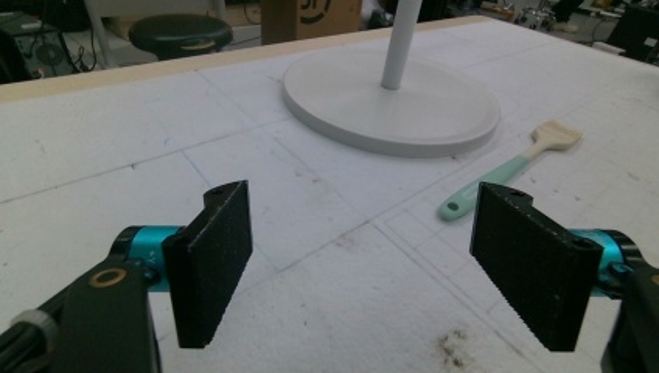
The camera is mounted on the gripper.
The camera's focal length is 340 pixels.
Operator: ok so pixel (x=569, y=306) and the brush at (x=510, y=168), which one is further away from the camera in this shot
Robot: I think the brush at (x=510, y=168).
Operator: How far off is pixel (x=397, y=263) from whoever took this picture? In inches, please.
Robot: Close to 7.2in.
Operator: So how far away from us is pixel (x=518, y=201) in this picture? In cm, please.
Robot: Somewhere near 8.9cm.
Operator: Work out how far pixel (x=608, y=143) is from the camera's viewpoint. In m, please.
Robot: It's 0.308m away.
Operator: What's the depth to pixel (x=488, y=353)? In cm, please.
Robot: Approximately 14.9cm.
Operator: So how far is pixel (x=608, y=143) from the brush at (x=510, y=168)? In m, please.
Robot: roughly 0.134m
